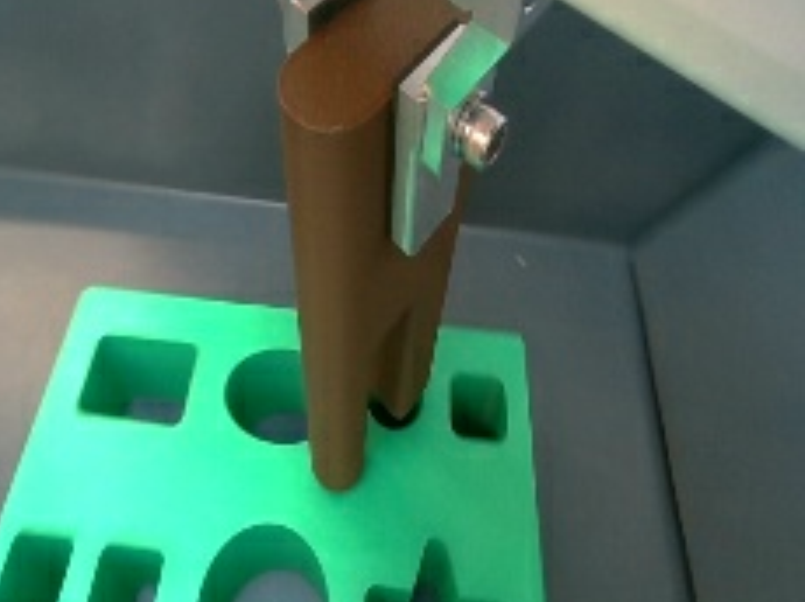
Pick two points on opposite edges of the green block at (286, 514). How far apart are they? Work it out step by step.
Physical size ≈ 23.3 cm
Edge pixels: (1, 514), (537, 514)
Size in the image = 537 - 1 = 536 px
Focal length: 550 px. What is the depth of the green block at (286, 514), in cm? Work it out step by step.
Depth = focal length * physical size / size in the image = 550 * 23.3 / 536 = 23.9 cm
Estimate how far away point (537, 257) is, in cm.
36.9
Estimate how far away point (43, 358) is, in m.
0.330
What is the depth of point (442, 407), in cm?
26.1
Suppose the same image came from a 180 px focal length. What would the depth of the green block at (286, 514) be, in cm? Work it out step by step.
Depth = focal length * physical size / size in the image = 180 * 23.3 / 536 = 7.8 cm
